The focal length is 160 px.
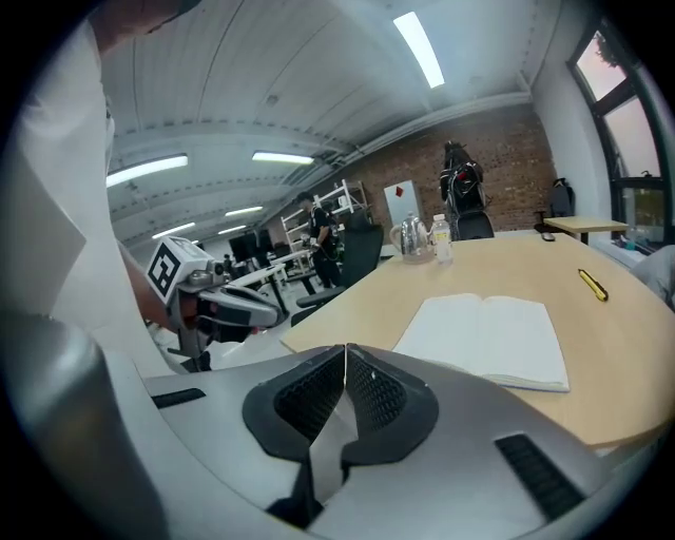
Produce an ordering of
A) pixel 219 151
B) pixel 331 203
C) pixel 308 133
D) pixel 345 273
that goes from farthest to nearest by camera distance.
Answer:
pixel 331 203 → pixel 308 133 → pixel 219 151 → pixel 345 273

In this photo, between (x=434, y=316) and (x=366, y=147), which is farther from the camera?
(x=366, y=147)

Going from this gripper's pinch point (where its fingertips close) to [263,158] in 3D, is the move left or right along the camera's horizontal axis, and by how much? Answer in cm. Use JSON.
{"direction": "left", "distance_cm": 129.9}

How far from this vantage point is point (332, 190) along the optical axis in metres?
4.099

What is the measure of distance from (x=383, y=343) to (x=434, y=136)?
3.667 meters

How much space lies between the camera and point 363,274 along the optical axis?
98.2cm

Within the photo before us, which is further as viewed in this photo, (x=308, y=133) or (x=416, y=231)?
(x=308, y=133)

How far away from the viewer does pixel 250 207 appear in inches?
186.31

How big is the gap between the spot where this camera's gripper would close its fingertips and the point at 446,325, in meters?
0.285

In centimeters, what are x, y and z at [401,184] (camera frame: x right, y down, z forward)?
(101.1, -151.5, 251.1)

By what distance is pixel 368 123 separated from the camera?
2403mm

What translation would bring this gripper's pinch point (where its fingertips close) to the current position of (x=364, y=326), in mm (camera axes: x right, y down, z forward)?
(59, 87, 276)

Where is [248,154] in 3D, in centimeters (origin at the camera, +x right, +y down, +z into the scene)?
(-178.9, -217.9, 234.4)

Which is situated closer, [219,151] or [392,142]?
[219,151]

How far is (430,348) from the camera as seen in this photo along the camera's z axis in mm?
239

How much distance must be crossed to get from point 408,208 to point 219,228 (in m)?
6.056

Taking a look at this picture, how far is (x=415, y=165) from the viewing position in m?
2.689

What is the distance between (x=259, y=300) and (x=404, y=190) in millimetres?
2963

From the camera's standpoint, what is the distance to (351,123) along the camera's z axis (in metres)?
2.345

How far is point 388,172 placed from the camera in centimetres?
307.2

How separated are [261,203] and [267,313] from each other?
5945mm

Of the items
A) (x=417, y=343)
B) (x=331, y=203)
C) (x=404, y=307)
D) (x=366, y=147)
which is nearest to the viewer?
(x=417, y=343)

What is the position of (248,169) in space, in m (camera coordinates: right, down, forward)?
(-2.111, -2.244, 2.881)

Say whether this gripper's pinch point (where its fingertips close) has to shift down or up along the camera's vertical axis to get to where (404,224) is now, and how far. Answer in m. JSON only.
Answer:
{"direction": "up", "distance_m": 0.270}

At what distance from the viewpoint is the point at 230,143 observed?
1847mm

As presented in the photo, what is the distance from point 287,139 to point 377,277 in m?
2.904

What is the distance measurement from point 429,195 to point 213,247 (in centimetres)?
683.3
